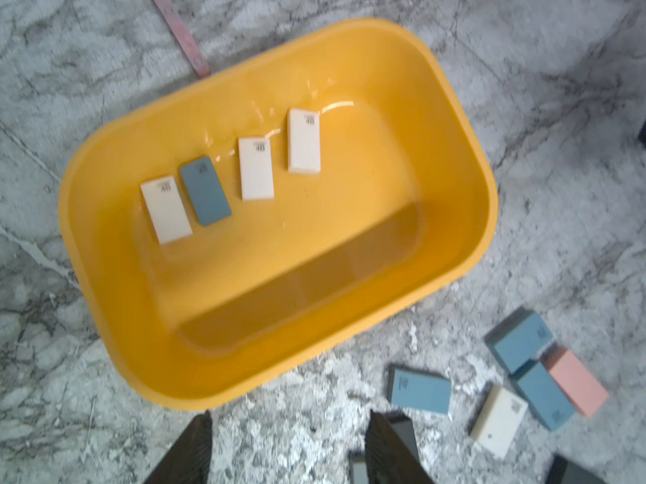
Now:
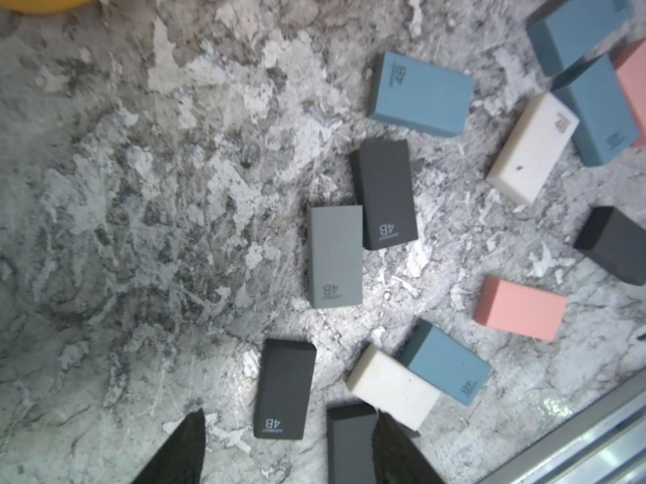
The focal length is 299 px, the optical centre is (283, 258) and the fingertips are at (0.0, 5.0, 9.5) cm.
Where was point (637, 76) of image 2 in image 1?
[565, 373]
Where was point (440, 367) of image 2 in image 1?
out of view
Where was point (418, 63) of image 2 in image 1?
[415, 374]
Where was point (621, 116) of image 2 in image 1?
[559, 399]
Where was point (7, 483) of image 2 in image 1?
out of view
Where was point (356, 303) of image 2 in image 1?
out of view
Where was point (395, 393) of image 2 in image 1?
out of view
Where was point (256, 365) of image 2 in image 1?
out of view
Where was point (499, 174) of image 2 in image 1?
[477, 438]
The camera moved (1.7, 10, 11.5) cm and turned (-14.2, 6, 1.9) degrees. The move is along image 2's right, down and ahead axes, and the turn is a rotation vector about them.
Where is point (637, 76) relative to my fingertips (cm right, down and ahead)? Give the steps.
Same point in image 1: (565, 373)
Lens distortion: small, but non-square pixels can throw off triangulation
Depth ≈ 14.8 cm
Right of the camera ≈ 17.6 cm
Down from the camera ≈ -8.6 cm
From the fingertips = (right, down, depth) - fingertips = (17.6, -8.6, 14.8) - (0.0, 5.0, 9.5) = (17.6, -13.6, 5.3) cm
Would the fingertips close on that exact spot? no
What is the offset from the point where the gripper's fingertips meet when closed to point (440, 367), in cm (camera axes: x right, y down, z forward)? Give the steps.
Same point in image 1: out of view, so can't triangulate
Depth ≈ 15.3 cm
Right of the camera ≈ 8.0 cm
Down from the camera ≈ 5.2 cm
From the fingertips = (right, down, depth) - fingertips = (8.0, 5.2, 15.3) - (0.0, 5.0, 9.5) = (8.0, 0.2, 5.8) cm
Would the fingertips close on that exact spot? no
